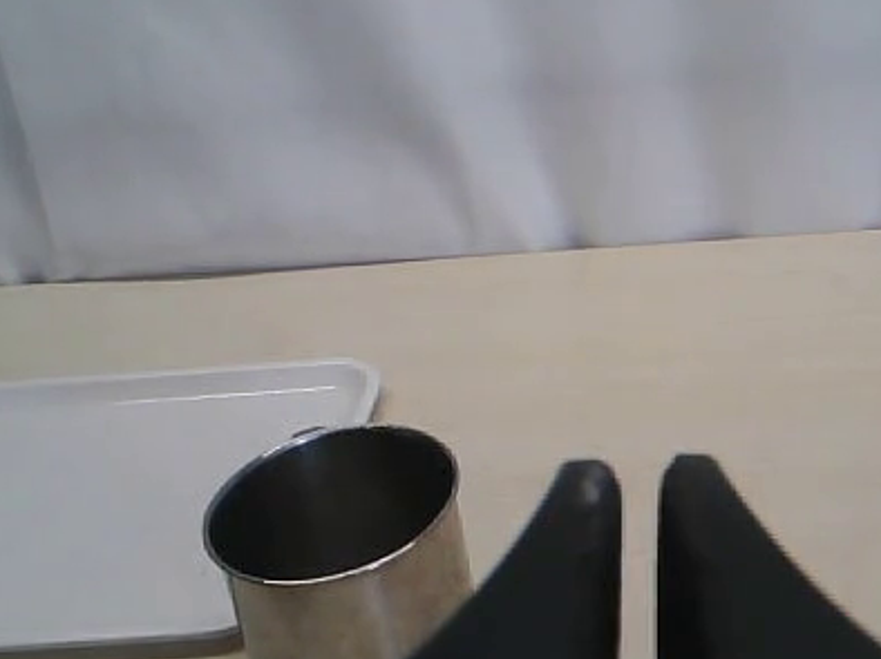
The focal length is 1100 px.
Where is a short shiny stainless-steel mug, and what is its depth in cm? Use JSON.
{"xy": [338, 537], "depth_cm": 40.9}
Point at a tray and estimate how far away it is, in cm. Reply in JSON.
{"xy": [50, 499], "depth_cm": 51.6}
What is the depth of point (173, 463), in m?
0.534
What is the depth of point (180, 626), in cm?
42.2
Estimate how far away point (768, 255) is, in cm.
68.8
